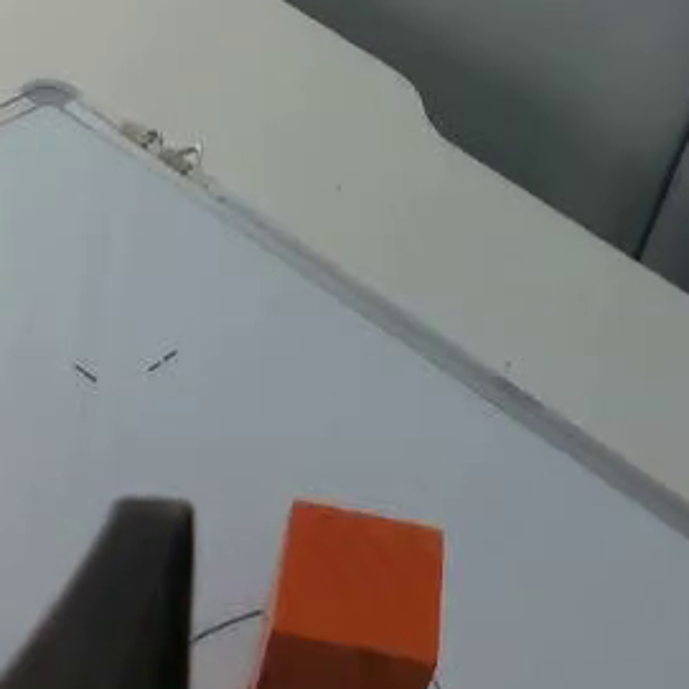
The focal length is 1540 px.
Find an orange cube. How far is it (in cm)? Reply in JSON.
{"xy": [341, 634], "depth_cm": 44.4}
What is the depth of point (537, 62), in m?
0.867
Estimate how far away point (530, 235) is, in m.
0.786
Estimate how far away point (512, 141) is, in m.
0.901
